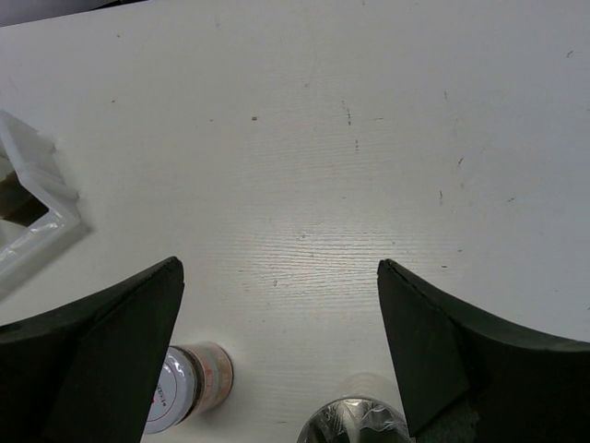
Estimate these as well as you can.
How far does the small jar at column 195, row 380 sit to either side of the jaws? Use mm. Left 71 millimetres.
